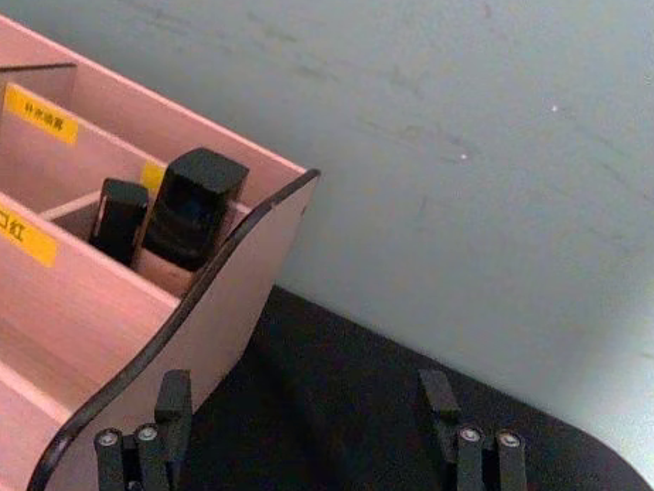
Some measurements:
### What is the depth value of the spot at (312, 136), in inches? No need to be exact.
16 in

### What is the distance between the camera and the spot at (268, 466), in inches? No need to be exact.
12 in

### Is the spot at (405, 391) nearer to the camera than the spot at (232, 245), or the other way round?
The spot at (232, 245)

### If I'm looking through this camera, how far away is the spot at (610, 362), in inches? No need to be exact.
17 in

### Is the spot at (644, 244) more than 6 in from where the picture was taken?
Yes

### From the spot at (217, 371), how far is the spot at (610, 362), in inches? No need to be exact.
12 in

